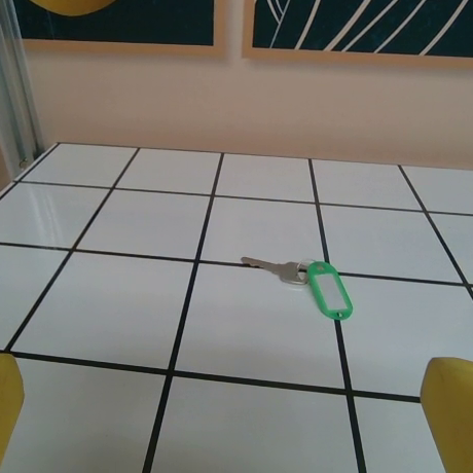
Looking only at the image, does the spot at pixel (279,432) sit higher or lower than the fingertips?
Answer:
In the image, the spot at pixel (279,432) appears lower than the fingertips.
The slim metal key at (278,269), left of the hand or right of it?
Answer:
Relative to the end effector, the slim metal key at (278,269) falls on the right.
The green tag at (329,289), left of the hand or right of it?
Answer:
Relative to the end effector, the green tag at (329,289) falls on the right.
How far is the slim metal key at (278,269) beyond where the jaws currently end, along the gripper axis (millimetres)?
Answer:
Along the gripper's pointing direction, the slim metal key at (278,269) lies ahead of the fingertips by 189 millimetres.
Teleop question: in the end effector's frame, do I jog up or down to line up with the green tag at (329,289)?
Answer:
In gripper coordinates, the vertical direction toward the green tag at (329,289) is down.
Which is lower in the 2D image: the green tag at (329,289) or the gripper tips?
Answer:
The gripper tips are lower in the 2D image.
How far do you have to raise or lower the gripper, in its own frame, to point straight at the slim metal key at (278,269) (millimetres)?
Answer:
The up/down move of the end effector in its own frame that lines it up with the slim metal key at (278,269) is 90 millimetres down.
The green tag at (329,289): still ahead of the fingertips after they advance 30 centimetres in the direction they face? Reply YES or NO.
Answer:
NO
